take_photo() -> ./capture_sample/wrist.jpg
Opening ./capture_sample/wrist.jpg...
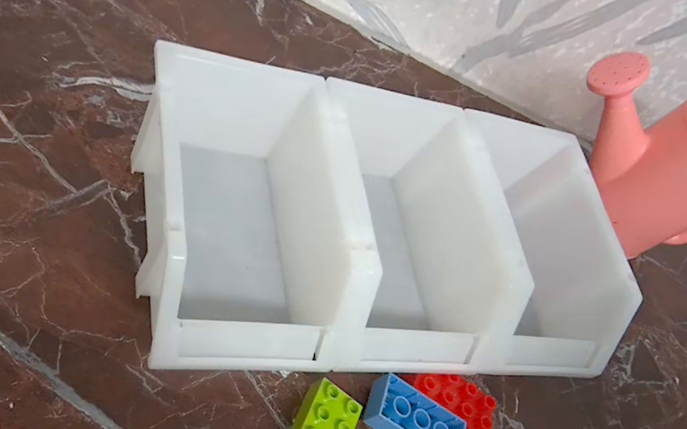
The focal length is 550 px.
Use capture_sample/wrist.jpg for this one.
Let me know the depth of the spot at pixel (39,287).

Roughly 29.6 centimeters from the viewpoint.

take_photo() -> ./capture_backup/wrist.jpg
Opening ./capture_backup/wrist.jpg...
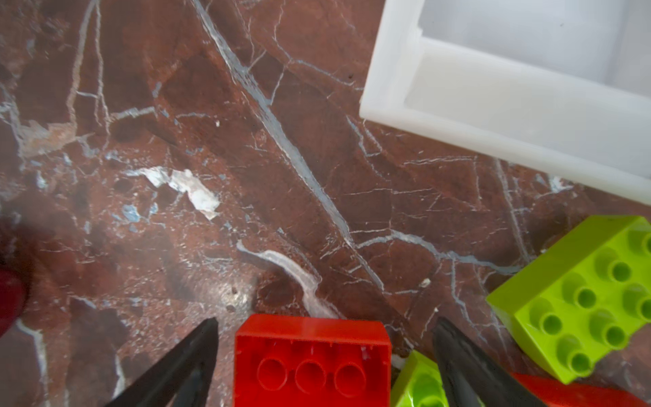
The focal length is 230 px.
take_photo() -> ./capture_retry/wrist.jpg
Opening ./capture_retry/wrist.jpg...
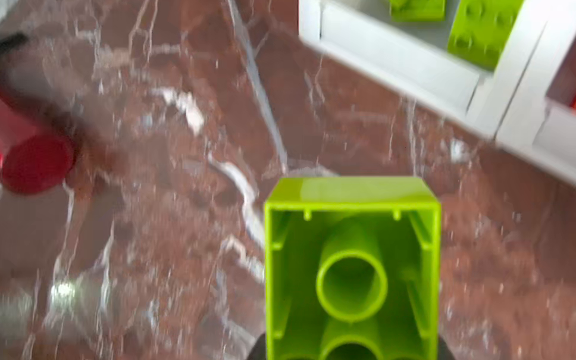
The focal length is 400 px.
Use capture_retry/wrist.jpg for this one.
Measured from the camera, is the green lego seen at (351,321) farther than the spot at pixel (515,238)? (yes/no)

no

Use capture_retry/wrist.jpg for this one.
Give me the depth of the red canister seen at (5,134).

It's roughly 30.5 centimeters from the lens.

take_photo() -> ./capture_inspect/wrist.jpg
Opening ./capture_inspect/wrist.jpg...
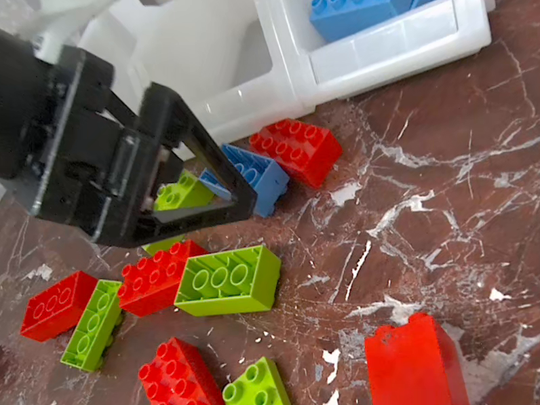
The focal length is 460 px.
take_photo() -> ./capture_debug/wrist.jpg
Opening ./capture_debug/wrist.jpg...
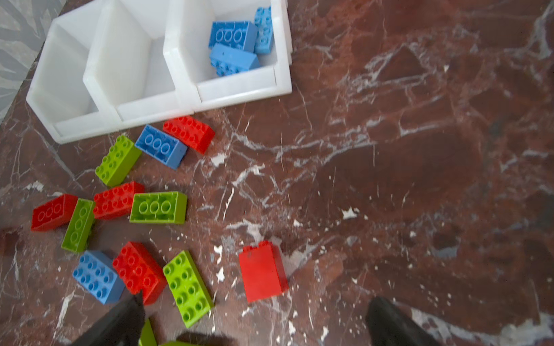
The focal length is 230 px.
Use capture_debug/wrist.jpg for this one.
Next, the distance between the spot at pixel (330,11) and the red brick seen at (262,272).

approx 30.2 centimeters

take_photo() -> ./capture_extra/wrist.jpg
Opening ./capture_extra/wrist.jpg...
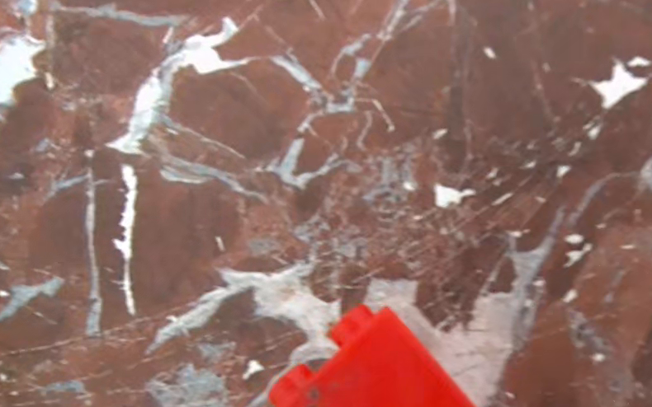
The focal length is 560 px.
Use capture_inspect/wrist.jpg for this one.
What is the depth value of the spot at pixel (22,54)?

About 22.4 centimeters from the camera.

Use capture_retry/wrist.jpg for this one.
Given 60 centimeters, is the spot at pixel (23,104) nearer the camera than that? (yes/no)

yes

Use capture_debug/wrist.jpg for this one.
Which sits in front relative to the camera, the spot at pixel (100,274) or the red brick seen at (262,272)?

The closer one is the red brick seen at (262,272).

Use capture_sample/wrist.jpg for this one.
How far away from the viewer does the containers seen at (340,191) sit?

The depth is 35.8 centimeters.

